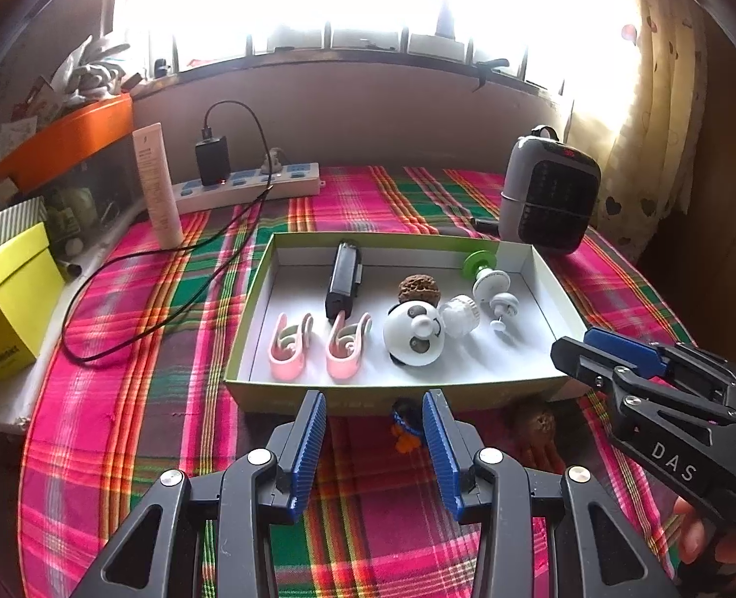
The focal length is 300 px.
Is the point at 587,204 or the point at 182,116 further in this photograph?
the point at 182,116

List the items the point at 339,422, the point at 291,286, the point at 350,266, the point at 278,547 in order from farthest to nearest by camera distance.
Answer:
the point at 291,286
the point at 350,266
the point at 339,422
the point at 278,547

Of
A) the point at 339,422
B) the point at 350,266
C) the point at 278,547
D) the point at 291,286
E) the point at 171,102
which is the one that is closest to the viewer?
the point at 278,547

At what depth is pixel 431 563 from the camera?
10.5 cm

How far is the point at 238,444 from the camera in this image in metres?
0.15

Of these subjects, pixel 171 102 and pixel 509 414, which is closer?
pixel 509 414

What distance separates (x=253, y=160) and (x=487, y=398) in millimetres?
532

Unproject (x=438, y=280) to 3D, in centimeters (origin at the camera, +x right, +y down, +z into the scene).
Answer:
(6.2, -1.7, 26.2)

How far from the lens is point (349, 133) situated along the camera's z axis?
49.5 cm

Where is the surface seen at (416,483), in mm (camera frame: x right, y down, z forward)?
(25, 98, 139)

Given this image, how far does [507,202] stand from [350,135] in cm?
33.9

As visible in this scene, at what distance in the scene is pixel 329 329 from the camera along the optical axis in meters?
0.21

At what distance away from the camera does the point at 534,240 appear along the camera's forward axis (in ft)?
0.97

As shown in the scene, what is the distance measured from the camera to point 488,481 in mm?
65

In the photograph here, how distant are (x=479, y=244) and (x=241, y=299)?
20.9 cm

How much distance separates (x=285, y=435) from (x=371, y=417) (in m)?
0.09

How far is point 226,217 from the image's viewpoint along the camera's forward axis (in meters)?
0.35

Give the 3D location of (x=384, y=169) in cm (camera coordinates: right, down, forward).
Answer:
(2.8, -22.1, 48.5)

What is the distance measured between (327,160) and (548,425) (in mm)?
532

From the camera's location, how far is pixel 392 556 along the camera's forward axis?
0.11 m

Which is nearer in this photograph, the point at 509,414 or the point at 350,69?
the point at 509,414

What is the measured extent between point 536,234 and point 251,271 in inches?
11.56

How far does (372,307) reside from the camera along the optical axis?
0.23 m
